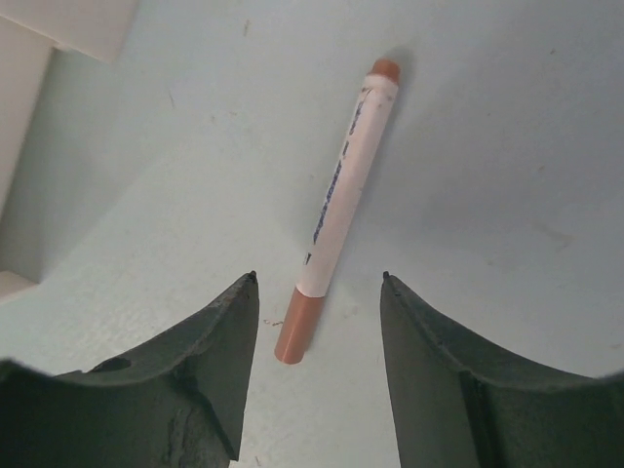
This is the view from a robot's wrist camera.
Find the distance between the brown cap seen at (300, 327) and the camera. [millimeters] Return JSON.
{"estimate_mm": 172}
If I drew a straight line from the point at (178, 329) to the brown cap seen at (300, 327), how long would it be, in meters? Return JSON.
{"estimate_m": 0.083}
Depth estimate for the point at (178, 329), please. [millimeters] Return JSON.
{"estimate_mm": 95}
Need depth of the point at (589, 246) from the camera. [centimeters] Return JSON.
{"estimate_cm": 15.9}
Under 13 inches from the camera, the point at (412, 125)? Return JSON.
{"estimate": true}
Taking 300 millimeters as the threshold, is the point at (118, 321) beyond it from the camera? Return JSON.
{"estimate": false}
